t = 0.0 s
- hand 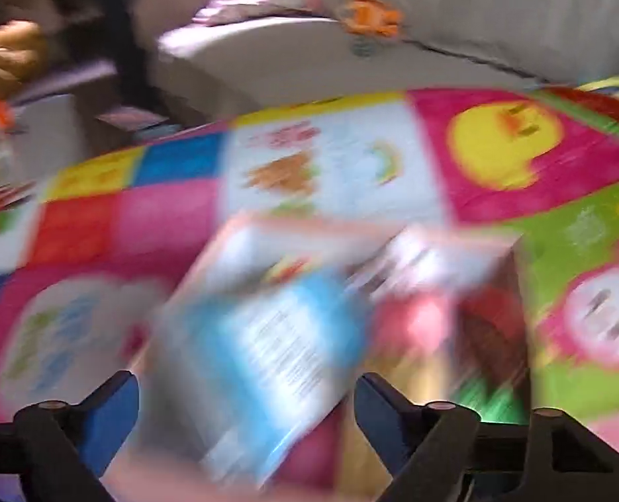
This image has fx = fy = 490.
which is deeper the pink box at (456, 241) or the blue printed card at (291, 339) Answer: pink box
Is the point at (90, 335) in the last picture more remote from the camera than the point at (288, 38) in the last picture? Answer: no
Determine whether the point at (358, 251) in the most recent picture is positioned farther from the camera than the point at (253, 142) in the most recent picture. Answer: no
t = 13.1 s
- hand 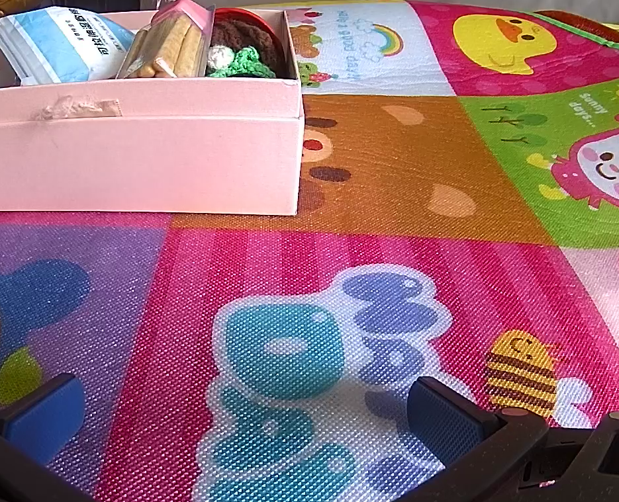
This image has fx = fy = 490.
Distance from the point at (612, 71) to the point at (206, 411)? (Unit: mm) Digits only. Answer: 451
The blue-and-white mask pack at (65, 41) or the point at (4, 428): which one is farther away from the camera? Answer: blue-and-white mask pack at (65, 41)
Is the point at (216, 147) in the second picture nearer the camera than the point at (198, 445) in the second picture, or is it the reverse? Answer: point at (198, 445) in the second picture
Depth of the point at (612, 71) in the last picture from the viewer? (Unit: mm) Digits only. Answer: 378
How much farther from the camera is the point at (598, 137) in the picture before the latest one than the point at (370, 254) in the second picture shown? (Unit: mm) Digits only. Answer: 196
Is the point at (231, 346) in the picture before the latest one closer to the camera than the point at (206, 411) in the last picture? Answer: no
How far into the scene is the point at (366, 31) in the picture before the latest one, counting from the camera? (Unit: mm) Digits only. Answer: 1368
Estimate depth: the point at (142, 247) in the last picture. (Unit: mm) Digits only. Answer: 209
